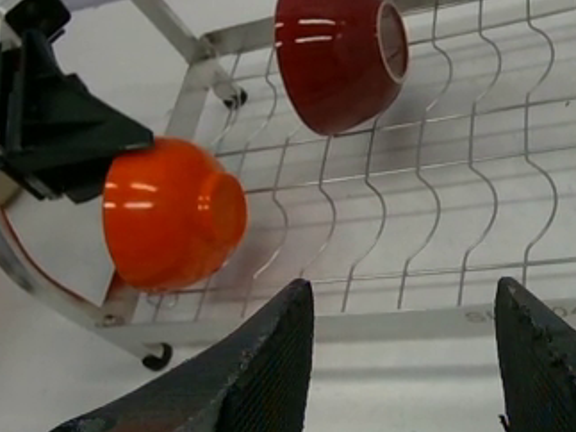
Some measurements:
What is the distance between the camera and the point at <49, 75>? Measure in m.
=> 0.489 m
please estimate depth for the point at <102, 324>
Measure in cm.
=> 51.3 cm
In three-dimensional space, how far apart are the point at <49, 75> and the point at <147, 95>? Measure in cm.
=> 27.1 cm
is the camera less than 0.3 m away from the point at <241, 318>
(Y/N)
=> N
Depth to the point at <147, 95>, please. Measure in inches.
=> 29.8 in
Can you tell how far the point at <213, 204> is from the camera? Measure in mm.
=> 472 mm
